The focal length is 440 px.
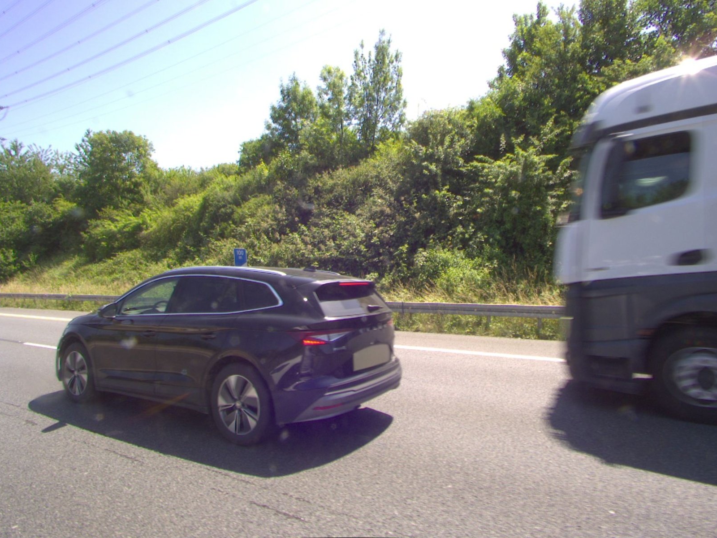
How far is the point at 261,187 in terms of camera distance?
26.3 meters

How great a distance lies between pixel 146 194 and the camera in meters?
35.6

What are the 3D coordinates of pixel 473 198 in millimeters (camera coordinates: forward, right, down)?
(17942, 4652, -2744)

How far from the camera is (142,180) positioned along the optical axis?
120 ft

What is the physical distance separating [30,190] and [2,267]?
9.89 m

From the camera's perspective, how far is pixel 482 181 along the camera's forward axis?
18.4 metres

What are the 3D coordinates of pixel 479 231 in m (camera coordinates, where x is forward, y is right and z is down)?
(16.60, 4.52, -1.36)

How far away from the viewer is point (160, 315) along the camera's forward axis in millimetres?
4641

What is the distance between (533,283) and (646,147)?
35.5 feet

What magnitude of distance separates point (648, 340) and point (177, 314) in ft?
16.3

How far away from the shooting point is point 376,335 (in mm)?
4055

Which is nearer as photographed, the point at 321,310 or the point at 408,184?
the point at 321,310

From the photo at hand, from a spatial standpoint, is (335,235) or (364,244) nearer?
(364,244)

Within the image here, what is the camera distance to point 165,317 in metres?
4.52

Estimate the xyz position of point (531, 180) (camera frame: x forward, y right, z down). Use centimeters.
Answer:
(1637, 636, -311)

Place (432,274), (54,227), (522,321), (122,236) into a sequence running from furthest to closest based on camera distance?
(54,227) → (122,236) → (432,274) → (522,321)

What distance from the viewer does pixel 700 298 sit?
4.52 meters

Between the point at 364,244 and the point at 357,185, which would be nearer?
the point at 364,244

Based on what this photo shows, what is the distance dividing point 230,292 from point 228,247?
1817 cm

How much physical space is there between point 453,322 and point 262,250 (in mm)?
11399

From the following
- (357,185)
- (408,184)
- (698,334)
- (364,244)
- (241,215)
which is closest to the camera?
(698,334)

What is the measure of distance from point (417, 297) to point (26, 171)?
4559cm

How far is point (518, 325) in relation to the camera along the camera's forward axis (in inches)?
471
